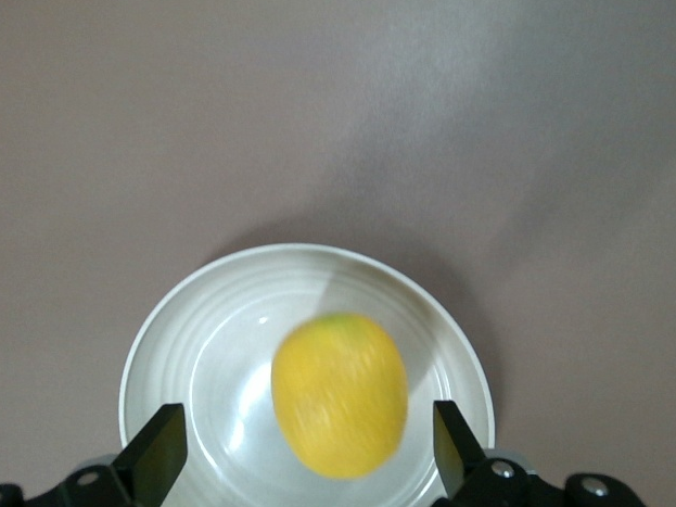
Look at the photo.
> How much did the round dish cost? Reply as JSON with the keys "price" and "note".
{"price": null, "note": "The price can't be told from the photo."}
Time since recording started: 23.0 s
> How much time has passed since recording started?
23.0 s
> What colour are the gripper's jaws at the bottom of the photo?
Black
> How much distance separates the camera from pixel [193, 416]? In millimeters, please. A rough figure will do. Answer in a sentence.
I'd estimate 248 mm.
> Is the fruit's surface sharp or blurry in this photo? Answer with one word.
Blurry
